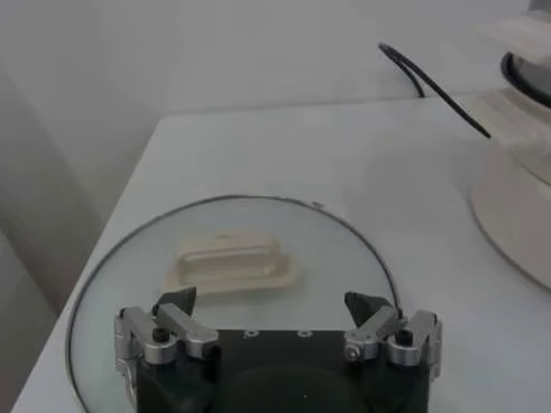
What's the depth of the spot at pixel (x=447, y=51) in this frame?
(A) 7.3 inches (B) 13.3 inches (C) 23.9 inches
(C) 23.9 inches
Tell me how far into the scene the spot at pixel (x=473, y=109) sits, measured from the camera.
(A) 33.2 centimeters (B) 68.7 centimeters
(A) 33.2 centimeters
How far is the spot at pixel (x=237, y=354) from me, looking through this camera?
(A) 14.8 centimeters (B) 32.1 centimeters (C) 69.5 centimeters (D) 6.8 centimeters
(A) 14.8 centimeters
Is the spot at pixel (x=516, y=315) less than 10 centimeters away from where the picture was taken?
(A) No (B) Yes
(A) No
